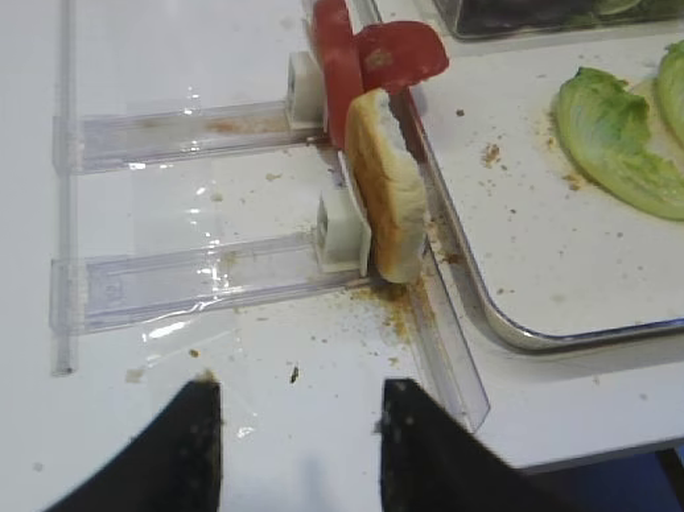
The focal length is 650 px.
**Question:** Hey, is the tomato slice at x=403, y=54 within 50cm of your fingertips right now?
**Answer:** Yes.

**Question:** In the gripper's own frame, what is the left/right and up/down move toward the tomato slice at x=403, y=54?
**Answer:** Right by 5.8cm, up by 5.3cm.

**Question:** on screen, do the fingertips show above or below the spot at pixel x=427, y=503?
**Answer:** Above.

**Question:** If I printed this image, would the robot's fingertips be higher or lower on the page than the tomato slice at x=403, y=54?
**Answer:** Lower.

